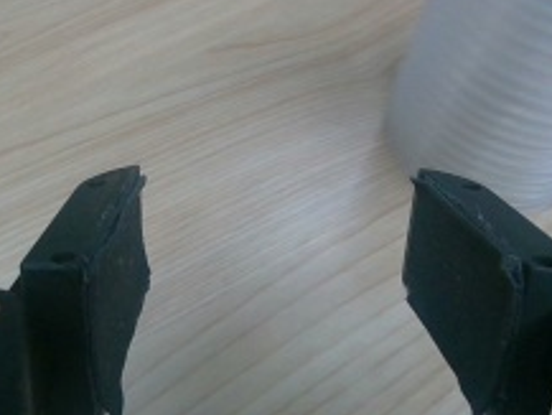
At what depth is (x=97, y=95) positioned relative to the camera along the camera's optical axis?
20.8 centimetres

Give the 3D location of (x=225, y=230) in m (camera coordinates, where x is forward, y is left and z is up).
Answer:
(0.182, 0.017, -0.007)

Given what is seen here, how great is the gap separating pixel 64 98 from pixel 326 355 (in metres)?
0.136

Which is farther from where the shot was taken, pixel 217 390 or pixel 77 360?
pixel 217 390

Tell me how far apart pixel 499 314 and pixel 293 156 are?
0.127 meters

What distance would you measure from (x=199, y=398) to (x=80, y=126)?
4.29 inches

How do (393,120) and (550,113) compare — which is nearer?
(550,113)

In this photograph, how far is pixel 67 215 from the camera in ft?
0.277

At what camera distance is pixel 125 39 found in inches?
8.88

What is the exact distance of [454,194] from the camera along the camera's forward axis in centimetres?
9.6

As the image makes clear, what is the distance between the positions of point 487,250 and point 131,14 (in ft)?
0.658

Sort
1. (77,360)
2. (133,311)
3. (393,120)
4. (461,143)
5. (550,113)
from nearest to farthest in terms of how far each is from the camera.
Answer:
(77,360) → (133,311) → (550,113) → (461,143) → (393,120)

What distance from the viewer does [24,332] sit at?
6.5cm

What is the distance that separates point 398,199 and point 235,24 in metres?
0.105

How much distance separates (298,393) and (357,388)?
0.65 inches

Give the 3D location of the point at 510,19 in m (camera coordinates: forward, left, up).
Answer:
(0.139, -0.057, 0.046)

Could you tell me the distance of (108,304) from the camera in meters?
0.080

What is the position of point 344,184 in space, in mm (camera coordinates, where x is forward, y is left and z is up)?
(196, -23, 8)

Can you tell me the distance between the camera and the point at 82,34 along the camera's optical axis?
22.6 centimetres

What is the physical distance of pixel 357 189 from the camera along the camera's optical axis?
195 millimetres

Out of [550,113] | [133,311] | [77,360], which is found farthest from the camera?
[550,113]

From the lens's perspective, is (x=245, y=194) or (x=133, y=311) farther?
(x=245, y=194)

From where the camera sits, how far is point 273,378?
0.158 meters
